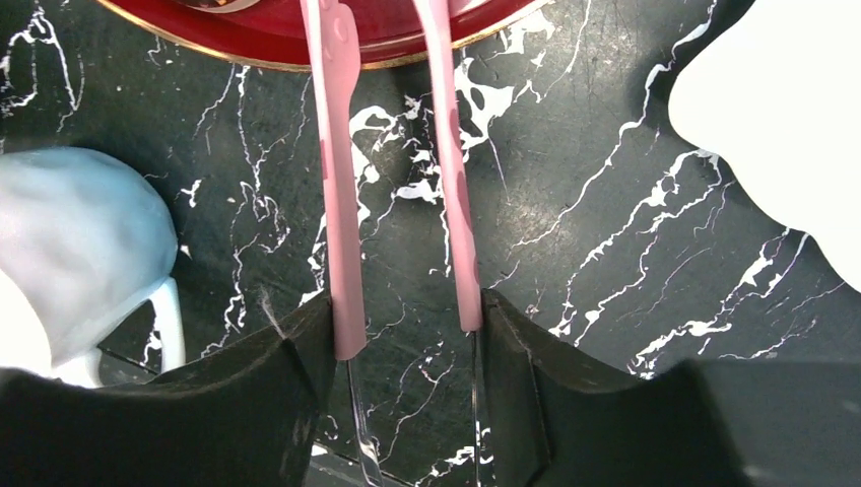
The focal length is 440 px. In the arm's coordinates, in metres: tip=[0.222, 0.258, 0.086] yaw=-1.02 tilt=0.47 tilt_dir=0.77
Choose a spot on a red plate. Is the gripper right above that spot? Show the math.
Red plate: pixel (252, 36)
Going straight down, the gripper lands at: (430, 224)
Error right in the picture ≈ -0.066 m
Error up in the picture ≈ 0.084 m
Picture right, in the arm's axes = (cos(yaw), sin(yaw)) = (cos(-1.02), sin(-1.02)) = (0.523, -0.852)
Picture up, in the arm's axes = (-sin(yaw), cos(yaw)) = (0.852, 0.523)
Move = error right * picture right + error up * picture up = -0.066 * (0.523, -0.852) + 0.084 * (0.852, 0.523) = (0.037, 0.100) m
New position = tip + move = (0.222, 0.258) + (0.037, 0.100) = (0.259, 0.358) m
Length of the move = sqrt(0.037^2 + 0.100^2) = 0.107 m
Lined up (within 0.02 m)? 0.107 >= 0.02, so no
